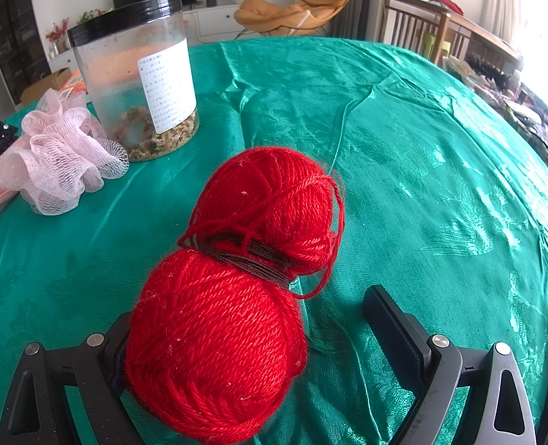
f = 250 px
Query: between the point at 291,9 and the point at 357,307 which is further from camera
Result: The point at 291,9.
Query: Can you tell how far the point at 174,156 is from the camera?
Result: 17.2 centimetres.
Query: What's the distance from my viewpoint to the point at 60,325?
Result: 9.5 centimetres.
